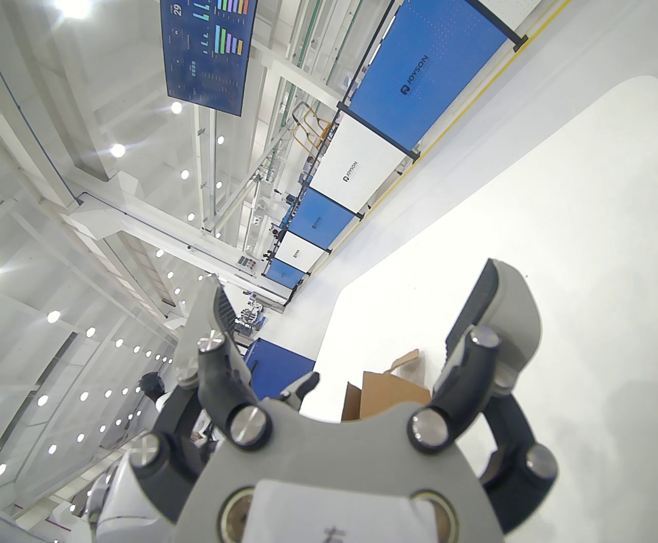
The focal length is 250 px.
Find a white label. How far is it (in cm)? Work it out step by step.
Pixel: (284, 511)
Edges: (249, 511), (433, 511)
Apparent size = 433 - 249 = 184 px
Real size ≈ 3.5 cm
Depth = focal length * real size / apparent size = 250 * 3.5 / 184 = 4.8 cm
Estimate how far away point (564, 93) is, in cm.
145.6
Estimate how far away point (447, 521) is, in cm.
4.5
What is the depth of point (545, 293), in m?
0.312
